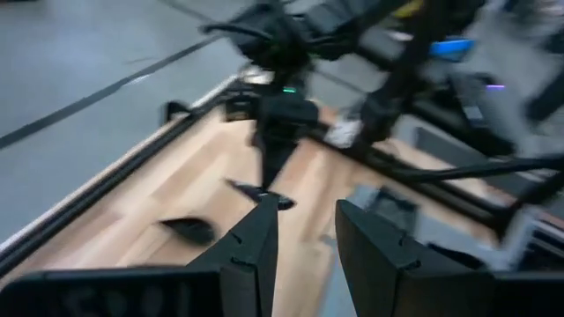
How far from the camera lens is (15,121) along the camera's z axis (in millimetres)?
1506

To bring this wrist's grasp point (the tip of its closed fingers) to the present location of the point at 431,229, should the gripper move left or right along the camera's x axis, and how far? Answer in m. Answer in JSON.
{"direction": "right", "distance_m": 0.196}

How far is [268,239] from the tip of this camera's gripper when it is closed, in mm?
37

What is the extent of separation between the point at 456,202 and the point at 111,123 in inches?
69.34

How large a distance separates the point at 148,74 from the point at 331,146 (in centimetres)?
186.4

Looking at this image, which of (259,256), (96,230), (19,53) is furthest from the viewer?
(19,53)

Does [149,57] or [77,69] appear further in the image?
[149,57]

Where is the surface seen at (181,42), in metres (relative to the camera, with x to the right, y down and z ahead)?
(-0.896, -1.034, 2.479)

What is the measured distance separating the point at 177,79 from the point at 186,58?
32.2 centimetres

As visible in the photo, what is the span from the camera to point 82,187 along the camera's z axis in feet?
1.484

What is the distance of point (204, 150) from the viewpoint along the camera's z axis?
592mm

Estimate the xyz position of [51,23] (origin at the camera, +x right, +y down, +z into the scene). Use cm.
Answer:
(-178.4, -105.5, 216.5)

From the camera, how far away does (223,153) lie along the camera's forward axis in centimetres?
60.0

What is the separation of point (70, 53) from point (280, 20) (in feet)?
7.661

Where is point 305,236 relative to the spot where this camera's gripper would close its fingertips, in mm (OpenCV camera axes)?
(27, 117, 404)

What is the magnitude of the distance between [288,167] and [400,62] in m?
0.309

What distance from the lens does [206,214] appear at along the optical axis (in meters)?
0.491

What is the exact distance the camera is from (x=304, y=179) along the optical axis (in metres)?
0.612

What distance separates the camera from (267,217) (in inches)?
3.40

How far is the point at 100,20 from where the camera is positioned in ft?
7.758

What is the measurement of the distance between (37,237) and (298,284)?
37.4 cm

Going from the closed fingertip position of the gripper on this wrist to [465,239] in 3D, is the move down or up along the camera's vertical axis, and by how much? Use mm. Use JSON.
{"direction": "down", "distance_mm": 93}

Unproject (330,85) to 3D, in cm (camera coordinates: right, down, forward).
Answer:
(41.7, -67.7, 256.9)

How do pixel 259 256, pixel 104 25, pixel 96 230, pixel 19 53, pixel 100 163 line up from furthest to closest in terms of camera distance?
1. pixel 104 25
2. pixel 19 53
3. pixel 100 163
4. pixel 96 230
5. pixel 259 256

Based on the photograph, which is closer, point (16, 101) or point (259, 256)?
point (259, 256)

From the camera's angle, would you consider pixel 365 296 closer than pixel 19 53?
Yes

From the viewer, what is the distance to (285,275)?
17.87 inches
